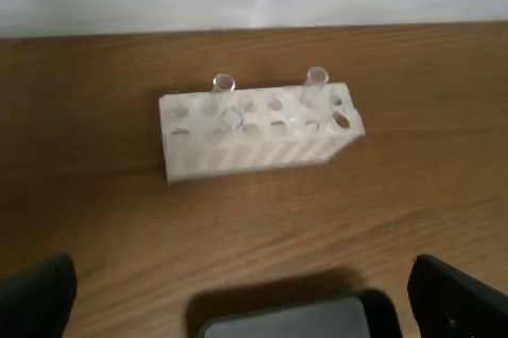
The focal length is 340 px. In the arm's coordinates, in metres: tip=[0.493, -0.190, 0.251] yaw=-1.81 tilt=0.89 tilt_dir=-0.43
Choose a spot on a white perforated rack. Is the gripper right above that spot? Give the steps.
White perforated rack: pixel (283, 135)
Spot straight below the gripper: (194, 284)
Error right in the image ~ 0.064 m
Error up in the image ~ 0.127 m
Image right, in the arm's axes = (cos(yaw), sin(yaw)) = (cos(-1.81), sin(-1.81)) = (-0.237, -0.972)
Image up, in the arm's axes = (-sin(yaw), cos(yaw)) = (0.972, -0.237)
Move = error right * image right + error up * image up = 0.064 * (-0.237, -0.972) + 0.127 * (0.972, -0.237) = (0.108, -0.092) m
Goal = tip + move = (0.493, -0.190) + (0.108, -0.092) = (0.601, -0.282) m
Distance to move = sqrt(0.108**2 + (-0.092)**2) = 0.142 m
Lined up (within 0.02 m)? 0.142 >= 0.02, so no
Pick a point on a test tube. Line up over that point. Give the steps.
Test tube: pixel (316, 76)
Spot straight below the gripper: (194, 284)
Error right in the image ~ 0.085 m
Error up in the image ~ 0.172 m
Image right, in the arm's axes = (cos(yaw), sin(yaw)) = (cos(-1.81), sin(-1.81)) = (-0.237, -0.972)
Image up, in the arm's axes = (-sin(yaw), cos(yaw)) = (0.972, -0.237)
Move = error right * image right + error up * image up = 0.085 * (-0.237, -0.972) + 0.172 * (0.972, -0.237) = (0.147, -0.123) m
Goal = tip + move = (0.493, -0.190) + (0.147, -0.123) = (0.640, -0.313) m
Distance to move = sqrt(0.147**2 + (-0.123)**2) = 0.192 m
Lined up before moving (within 0.02 m)? 0.192 >= 0.02, so no
